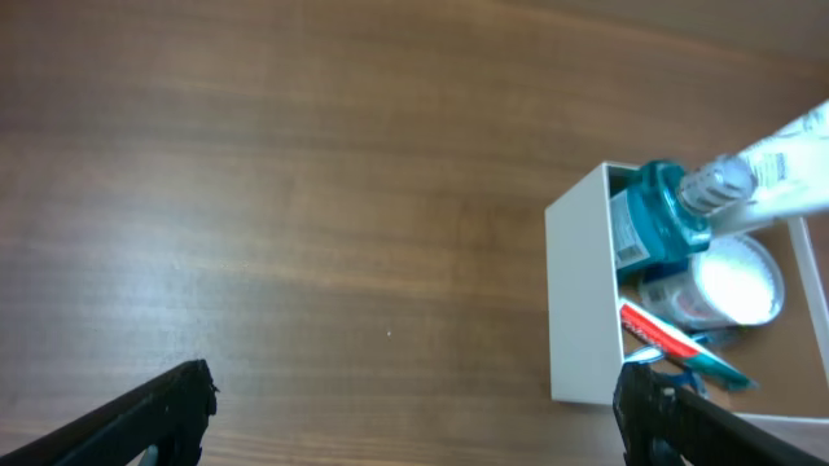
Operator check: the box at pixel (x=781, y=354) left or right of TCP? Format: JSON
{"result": "right"}
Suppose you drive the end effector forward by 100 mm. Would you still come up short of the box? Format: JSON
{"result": true}
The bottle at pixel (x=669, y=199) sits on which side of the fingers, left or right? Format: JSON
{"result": "right"}
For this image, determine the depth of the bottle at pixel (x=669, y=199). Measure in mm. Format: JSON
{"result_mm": 294}
